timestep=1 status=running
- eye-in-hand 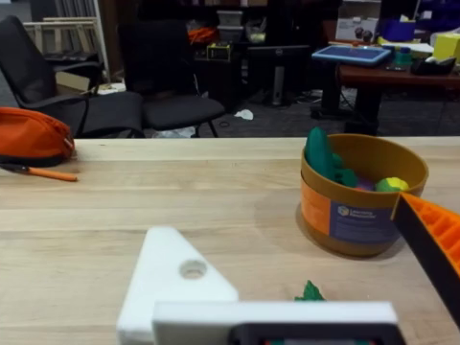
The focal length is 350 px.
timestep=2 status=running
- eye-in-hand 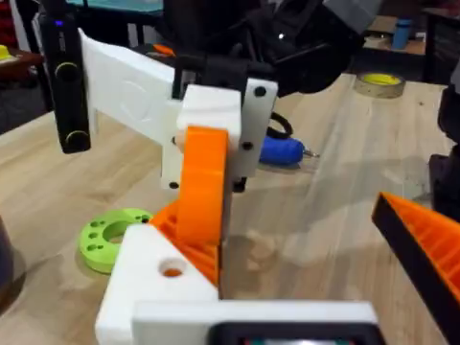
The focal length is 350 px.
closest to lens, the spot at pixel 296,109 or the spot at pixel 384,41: the spot at pixel 296,109
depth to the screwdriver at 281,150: 0.51 metres
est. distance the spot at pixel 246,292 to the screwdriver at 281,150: 0.23 metres
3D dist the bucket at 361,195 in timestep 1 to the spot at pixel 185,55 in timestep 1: 2.14 metres
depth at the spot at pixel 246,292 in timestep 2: 0.34 metres
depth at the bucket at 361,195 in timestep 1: 0.34 metres
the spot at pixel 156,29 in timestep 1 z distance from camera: 2.11 metres
